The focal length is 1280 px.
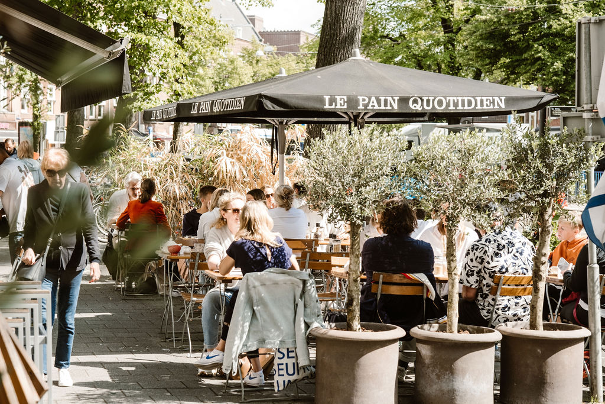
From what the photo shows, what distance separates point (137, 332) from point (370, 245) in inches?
157

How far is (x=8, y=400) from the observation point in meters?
1.40

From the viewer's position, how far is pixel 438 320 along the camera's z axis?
10.2m

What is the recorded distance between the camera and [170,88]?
3537 cm

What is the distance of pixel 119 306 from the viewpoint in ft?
52.0

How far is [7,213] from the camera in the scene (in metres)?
13.6

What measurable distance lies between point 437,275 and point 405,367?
124cm

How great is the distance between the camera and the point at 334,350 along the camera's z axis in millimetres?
8794

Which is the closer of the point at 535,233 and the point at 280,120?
the point at 535,233

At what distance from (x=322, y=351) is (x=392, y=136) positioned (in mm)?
1641

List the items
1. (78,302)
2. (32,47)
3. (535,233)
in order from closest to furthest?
(32,47) < (535,233) < (78,302)

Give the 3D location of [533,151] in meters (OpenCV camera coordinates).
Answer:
(1.65, -0.36, 9.17)

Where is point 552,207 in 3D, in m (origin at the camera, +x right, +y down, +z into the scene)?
(1.81, 0.04, 9.28)

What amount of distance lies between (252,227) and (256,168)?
1065 centimetres

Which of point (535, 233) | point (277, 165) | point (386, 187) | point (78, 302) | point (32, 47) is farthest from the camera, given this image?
point (277, 165)

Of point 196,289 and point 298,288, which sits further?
point 196,289

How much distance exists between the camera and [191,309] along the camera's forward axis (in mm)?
13158

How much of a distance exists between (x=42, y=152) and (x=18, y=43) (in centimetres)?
44

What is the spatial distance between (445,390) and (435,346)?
1.00 ft

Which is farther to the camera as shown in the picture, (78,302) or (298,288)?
(78,302)

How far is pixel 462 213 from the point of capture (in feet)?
28.8

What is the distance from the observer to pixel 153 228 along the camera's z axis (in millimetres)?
2011

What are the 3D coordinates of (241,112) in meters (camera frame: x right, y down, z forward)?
(-0.54, -0.80, 11.37)
